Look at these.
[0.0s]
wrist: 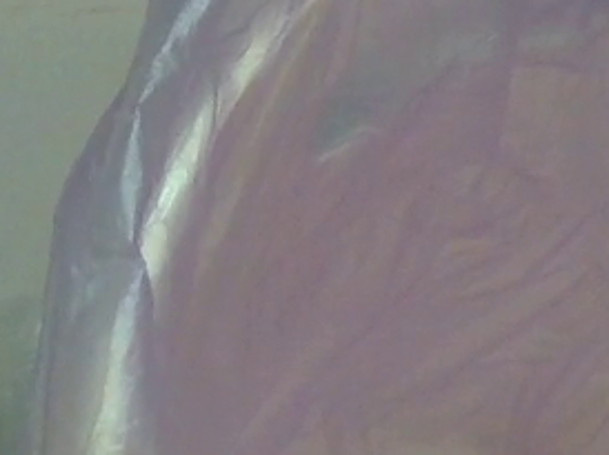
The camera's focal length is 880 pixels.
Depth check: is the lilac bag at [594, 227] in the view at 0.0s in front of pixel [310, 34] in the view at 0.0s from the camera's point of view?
no
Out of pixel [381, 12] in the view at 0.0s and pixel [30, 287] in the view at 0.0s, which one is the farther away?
Pixel [30, 287] in the view at 0.0s is deeper.
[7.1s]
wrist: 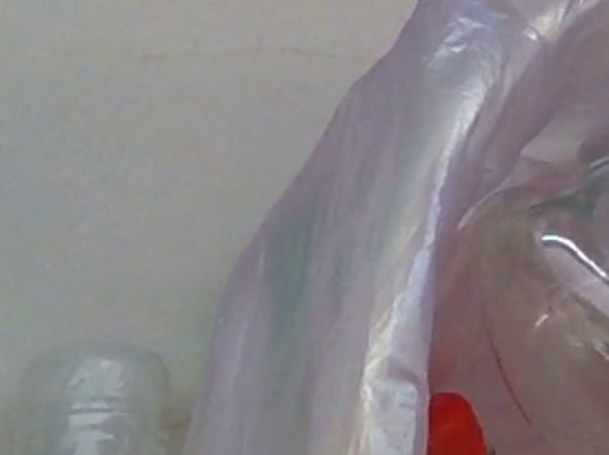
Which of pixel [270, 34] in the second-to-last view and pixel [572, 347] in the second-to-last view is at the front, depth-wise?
Pixel [270, 34] in the second-to-last view is nearer.
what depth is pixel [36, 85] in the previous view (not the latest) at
46.1 centimeters.
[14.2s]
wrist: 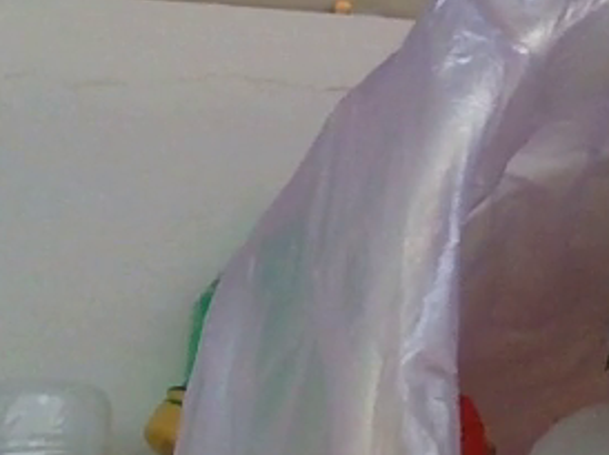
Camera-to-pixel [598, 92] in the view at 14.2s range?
It's roughly 17.2 centimeters from the lens.
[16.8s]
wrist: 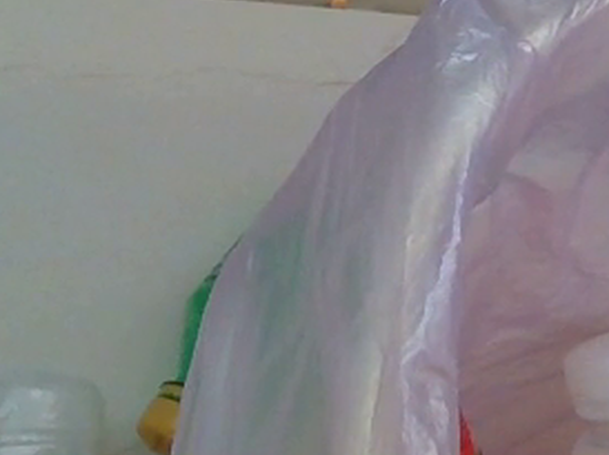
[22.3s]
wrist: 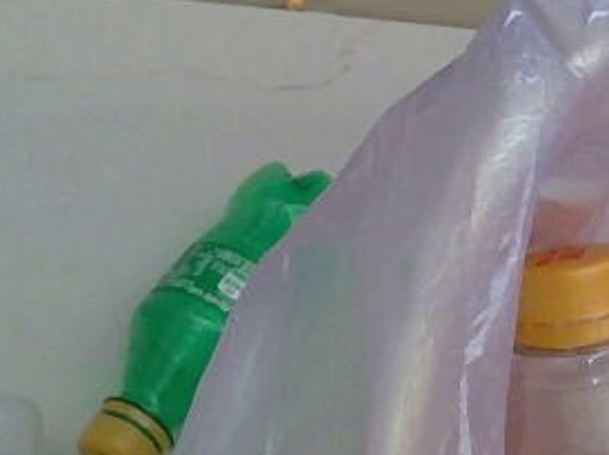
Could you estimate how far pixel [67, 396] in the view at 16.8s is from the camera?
It's about 33.8 centimeters away.
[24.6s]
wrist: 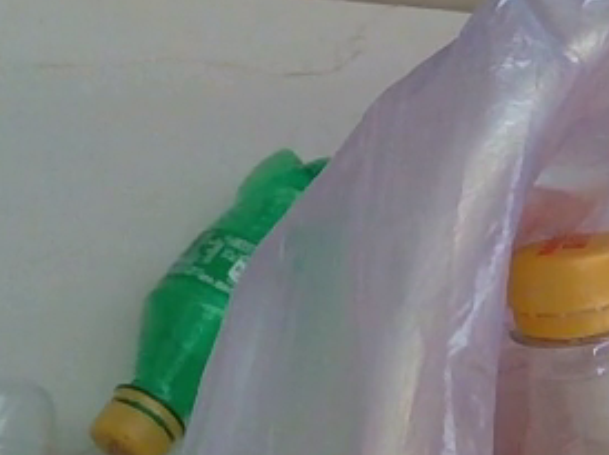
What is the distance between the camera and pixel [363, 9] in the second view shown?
Close to 55.3 centimeters.
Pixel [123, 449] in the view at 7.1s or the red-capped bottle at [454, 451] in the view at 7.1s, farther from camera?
I'd go with pixel [123, 449] in the view at 7.1s.
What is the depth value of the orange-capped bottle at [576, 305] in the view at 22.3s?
18.4 centimeters.
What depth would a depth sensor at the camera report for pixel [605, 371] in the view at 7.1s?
I'd estimate 25.5 centimeters.
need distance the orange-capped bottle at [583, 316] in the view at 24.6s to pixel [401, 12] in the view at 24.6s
Best guess: 42.9 centimeters.
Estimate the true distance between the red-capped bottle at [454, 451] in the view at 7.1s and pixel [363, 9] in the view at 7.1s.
About 36.3 centimeters, straight-line.
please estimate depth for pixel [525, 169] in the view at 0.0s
20.4 centimeters, roughly.
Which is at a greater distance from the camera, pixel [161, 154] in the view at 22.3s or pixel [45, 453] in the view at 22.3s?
Farther: pixel [161, 154] in the view at 22.3s
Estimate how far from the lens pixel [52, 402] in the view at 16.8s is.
33.3 centimeters.
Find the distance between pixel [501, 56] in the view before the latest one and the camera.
Roughly 11.9 centimeters from the viewpoint.
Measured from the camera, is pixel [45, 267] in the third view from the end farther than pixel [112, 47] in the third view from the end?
no
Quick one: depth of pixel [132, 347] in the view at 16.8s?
40.8 centimeters.
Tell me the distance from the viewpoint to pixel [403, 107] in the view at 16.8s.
Somewhere near 12.4 centimeters.
